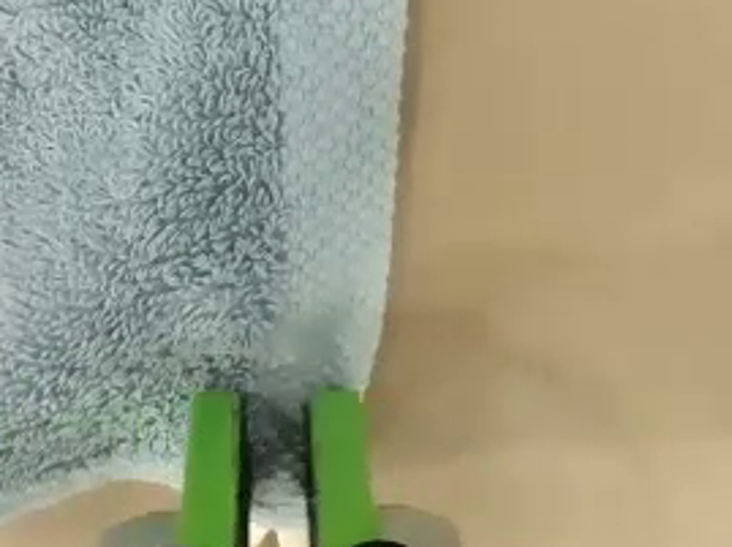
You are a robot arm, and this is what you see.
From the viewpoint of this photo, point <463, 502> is 174 mm away.
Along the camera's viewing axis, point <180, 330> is 155 mm out.
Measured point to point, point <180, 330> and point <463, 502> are 60 mm apart.
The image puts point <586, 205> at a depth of 147 mm.
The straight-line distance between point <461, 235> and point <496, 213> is 6 mm.
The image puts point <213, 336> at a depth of 156 mm.
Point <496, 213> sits 147 mm from the camera.
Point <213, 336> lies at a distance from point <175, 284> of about 11 mm.
